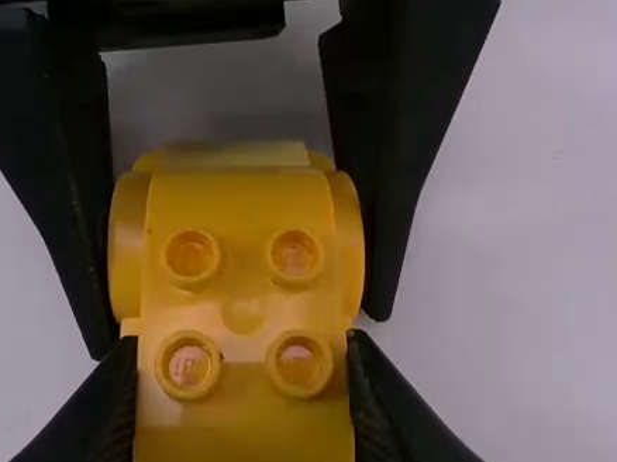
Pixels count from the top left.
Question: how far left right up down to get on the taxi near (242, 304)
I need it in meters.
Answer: right 0.000 meters; up 0.015 meters

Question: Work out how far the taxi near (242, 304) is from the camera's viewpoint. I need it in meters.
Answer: 0.087 meters

